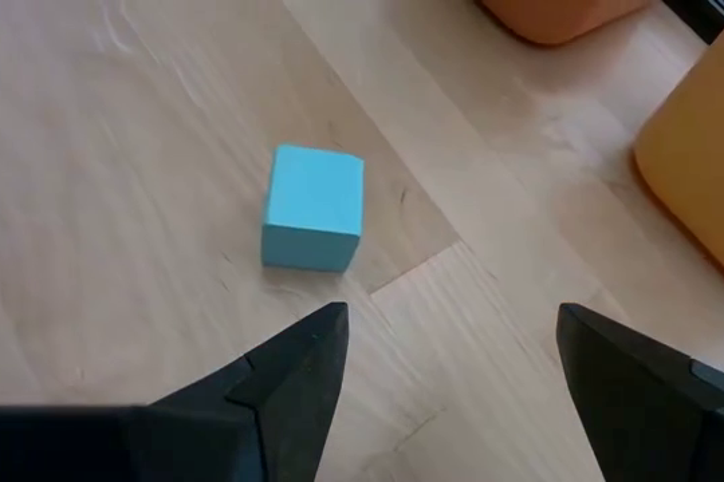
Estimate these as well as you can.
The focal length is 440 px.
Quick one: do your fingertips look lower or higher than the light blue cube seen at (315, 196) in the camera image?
Lower.
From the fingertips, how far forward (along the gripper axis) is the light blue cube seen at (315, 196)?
36 millimetres.
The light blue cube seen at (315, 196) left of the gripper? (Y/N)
Y.
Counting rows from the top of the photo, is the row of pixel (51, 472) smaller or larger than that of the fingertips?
Larger.
